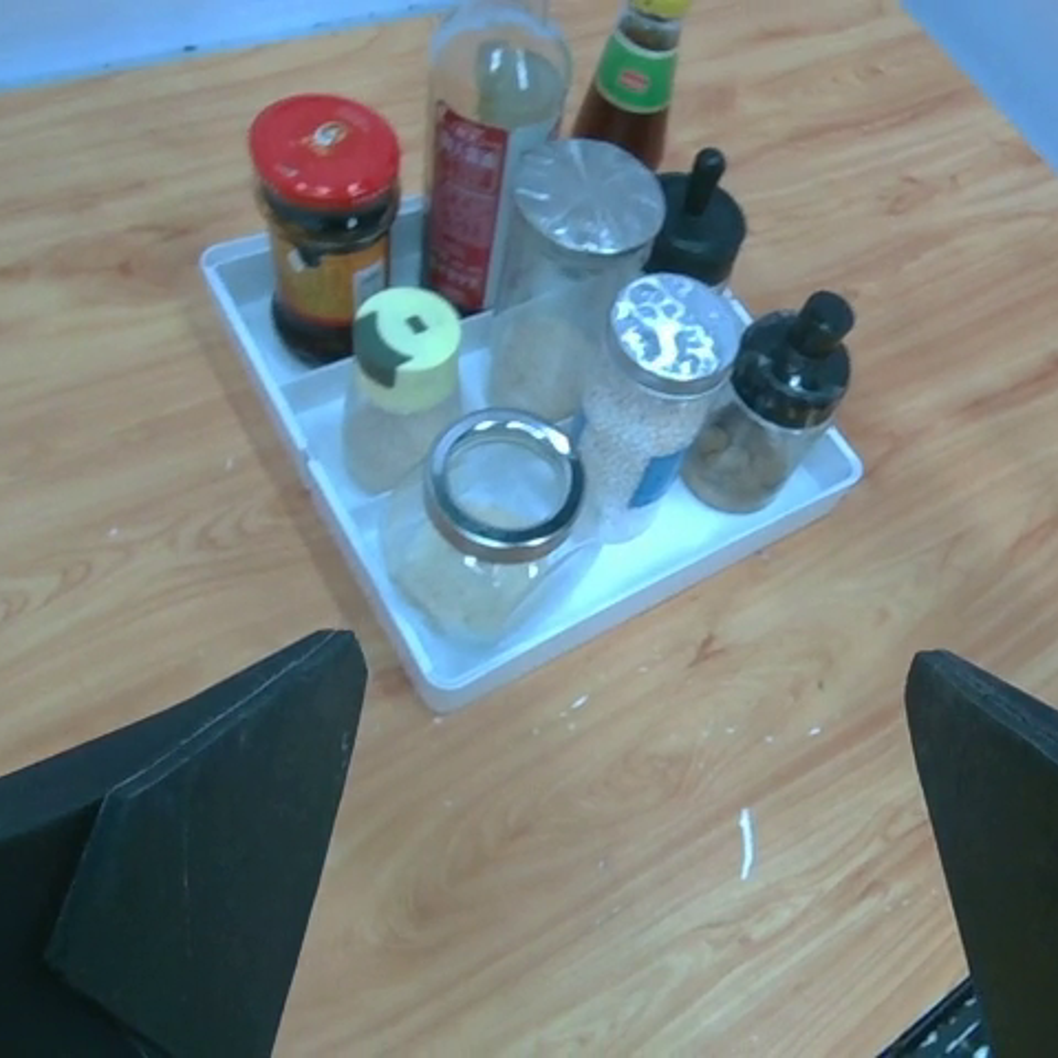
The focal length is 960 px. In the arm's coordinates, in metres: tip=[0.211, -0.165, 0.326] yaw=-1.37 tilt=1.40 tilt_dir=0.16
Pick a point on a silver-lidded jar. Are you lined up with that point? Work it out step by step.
Silver-lidded jar: pixel (483, 512)
Where the gripper would land, going straight down: (478, 929)
Gap right in the image ≈ -0.021 m
Gap up in the image ≈ 0.147 m
Image right, in the arm's axes = (cos(yaw), sin(yaw)) = (cos(-1.37), sin(-1.37)) = (0.199, -0.980)
Image up, in the arm's axes = (-sin(yaw), cos(yaw)) = (0.980, 0.199)
Move = gap right * image right + gap up * image up = -0.021 * (0.199, -0.980) + 0.147 * (0.980, 0.199) = (0.140, 0.050) m
Target = tip + move = (0.211, -0.165) + (0.140, 0.050) = (0.351, -0.115) m
Distance to move = sqrt(0.140^2 + 0.050^2) = 0.149 m
Lined up (within 0.02 m)? 0.149 >= 0.02, so no
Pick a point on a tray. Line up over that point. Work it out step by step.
Tray: pixel (697, 538)
Where the gripper would land, going straight down: (478, 929)
Gap right in the image ≈ 0.101 m
Gap up in the image ≈ 0.209 m
Image right, in the arm's axes = (cos(yaw), sin(yaw)) = (cos(-1.37), sin(-1.37)) = (0.199, -0.980)
Image up, in the arm's axes = (-sin(yaw), cos(yaw)) = (0.980, 0.199)
Move = gap right * image right + gap up * image up = 0.101 * (0.199, -0.980) + 0.209 * (0.980, 0.199) = (0.225, -0.057) m
Target = tip + move = (0.211, -0.165) + (0.225, -0.057) = (0.436, -0.222) m
Distance to move = sqrt(0.225^2 + (-0.057)^2) = 0.232 m
Lined up to begin with (within 0.02 m)? 0.232 >= 0.02, so no
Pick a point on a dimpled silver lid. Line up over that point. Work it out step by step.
Dimpled silver lid: pixel (673, 318)
Where the gripper would land, going straight down: (478, 929)
Gap right in the image ≈ 0.048 m
Gap up in the image ≈ 0.224 m
Image right, in the arm's axes = (cos(yaw), sin(yaw)) = (cos(-1.37), sin(-1.37)) = (0.199, -0.980)
Image up, in the arm's axes = (-sin(yaw), cos(yaw)) = (0.980, 0.199)
Move = gap right * image right + gap up * image up = 0.048 * (0.199, -0.980) + 0.224 * (0.980, 0.199) = (0.229, -0.002) m
Target = tip + move = (0.211, -0.165) + (0.229, -0.002) = (0.440, -0.167) m
Distance to move = sqrt(0.229^2 + (-0.002)^2) = 0.229 m
Lined up to begin with (within 0.02 m)? 0.229 >= 0.02, so no
